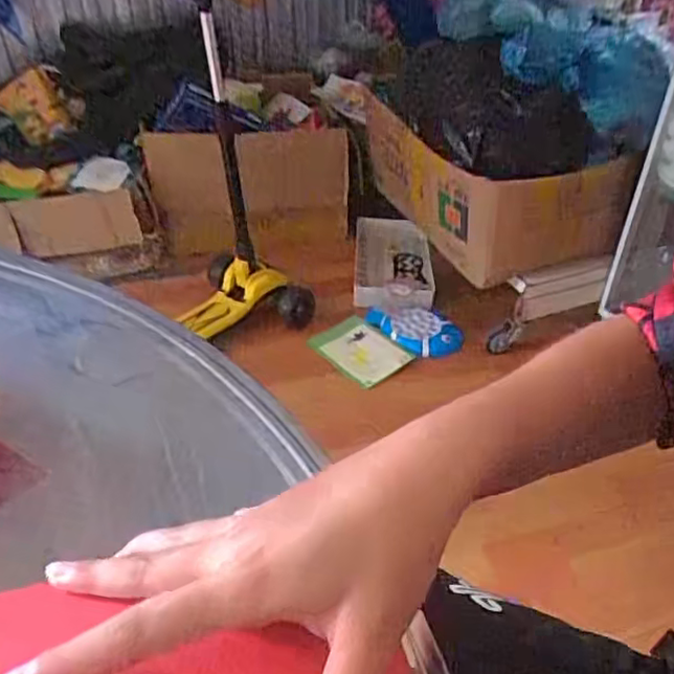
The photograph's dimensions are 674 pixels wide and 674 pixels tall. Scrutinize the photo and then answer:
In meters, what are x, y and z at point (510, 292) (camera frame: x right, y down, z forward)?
(0.473, -0.118, 1.755)

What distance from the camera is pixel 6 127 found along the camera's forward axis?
1.895 metres

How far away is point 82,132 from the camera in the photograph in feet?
7.160

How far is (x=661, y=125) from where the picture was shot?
1.471 m

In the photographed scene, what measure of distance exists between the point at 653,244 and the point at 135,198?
136.8cm

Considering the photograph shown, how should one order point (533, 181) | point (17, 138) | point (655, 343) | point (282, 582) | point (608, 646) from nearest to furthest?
point (282, 582) < point (655, 343) < point (608, 646) < point (533, 181) < point (17, 138)

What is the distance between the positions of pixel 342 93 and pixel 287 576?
7.277ft

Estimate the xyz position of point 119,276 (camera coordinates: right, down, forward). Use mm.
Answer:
(-617, -165, 2030)

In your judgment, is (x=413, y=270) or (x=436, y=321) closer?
(x=436, y=321)

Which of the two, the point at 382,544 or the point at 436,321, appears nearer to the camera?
the point at 382,544

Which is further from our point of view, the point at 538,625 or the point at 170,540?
the point at 538,625

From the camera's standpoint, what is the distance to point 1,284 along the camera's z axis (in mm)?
596

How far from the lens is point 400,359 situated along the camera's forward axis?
176.8cm

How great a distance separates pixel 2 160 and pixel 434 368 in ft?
4.304

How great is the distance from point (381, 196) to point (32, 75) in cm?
107.0

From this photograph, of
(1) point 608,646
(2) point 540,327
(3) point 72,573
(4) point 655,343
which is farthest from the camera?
(2) point 540,327

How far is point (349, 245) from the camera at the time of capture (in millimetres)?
2130

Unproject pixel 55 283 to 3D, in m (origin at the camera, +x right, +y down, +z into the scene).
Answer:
(-0.227, -0.041, 0.580)

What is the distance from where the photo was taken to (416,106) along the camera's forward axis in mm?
1691

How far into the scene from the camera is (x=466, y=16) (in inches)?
71.33

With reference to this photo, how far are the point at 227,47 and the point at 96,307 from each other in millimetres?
1969

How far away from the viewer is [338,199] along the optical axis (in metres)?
2.021

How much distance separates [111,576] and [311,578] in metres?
0.085
